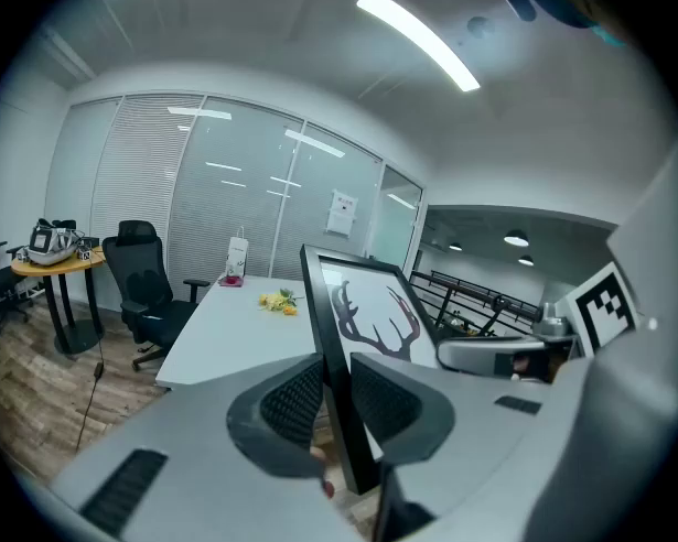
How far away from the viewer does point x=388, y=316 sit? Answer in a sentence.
Along the camera's viewing axis, point x=388, y=316 is 15 centimeters out.
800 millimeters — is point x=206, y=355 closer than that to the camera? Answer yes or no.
yes
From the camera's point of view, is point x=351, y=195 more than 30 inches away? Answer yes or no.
yes
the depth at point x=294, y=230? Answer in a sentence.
Relative to the camera, point x=294, y=230 sits at a depth of 172 centimeters.
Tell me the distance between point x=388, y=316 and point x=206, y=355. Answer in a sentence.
Going straight from point x=388, y=316 to point x=206, y=355 covers 54 centimeters.
